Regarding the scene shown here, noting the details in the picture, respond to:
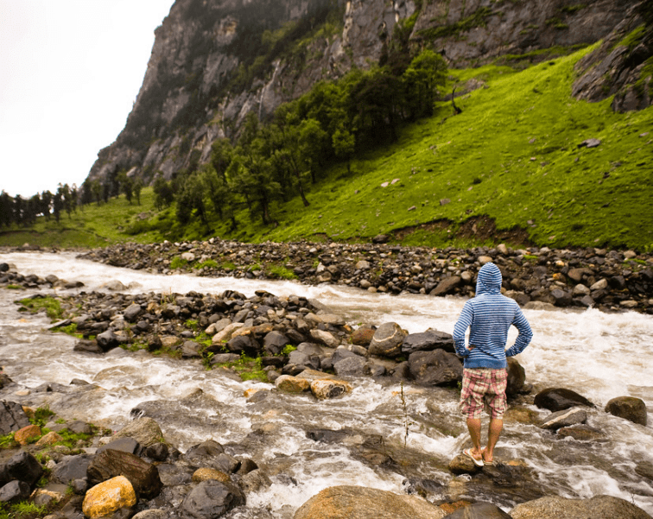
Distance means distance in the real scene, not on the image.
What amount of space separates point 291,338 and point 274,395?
3862mm

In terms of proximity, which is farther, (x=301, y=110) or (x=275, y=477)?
(x=301, y=110)

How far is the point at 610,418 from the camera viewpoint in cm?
712

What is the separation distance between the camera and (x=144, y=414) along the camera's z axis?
760 cm

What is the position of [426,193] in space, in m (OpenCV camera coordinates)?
(12.28, -8.08, 38.62)

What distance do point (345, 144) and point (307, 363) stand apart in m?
57.2

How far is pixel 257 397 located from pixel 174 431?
2.29 m

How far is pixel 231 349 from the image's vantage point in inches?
469

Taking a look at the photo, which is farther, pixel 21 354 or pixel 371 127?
pixel 371 127

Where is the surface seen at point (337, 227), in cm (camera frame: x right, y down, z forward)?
(139, -410, 4031)

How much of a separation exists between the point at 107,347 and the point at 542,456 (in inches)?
551

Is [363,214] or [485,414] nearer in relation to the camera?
[485,414]

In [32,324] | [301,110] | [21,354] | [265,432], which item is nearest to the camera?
[265,432]

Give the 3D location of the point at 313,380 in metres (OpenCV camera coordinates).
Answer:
(-0.37, 3.60, 9.34)

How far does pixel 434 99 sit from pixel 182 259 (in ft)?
226

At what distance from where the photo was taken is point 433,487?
5.27 meters

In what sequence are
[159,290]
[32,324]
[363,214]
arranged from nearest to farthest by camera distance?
1. [32,324]
2. [159,290]
3. [363,214]

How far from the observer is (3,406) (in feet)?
21.9

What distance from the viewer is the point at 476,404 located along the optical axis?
6105 millimetres

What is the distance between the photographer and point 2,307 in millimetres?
17172

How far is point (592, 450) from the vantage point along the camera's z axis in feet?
20.1

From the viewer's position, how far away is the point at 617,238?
18875 mm

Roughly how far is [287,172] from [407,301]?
177 feet
